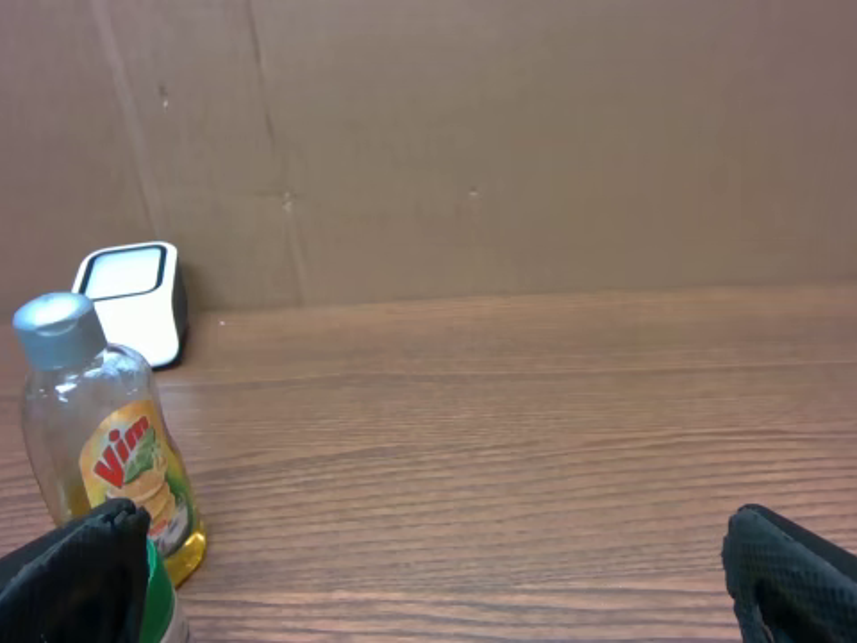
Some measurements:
depth reading for the bottle at (102, 449)	26 centimetres
lateral correction for the bottle at (102, 449)	Left
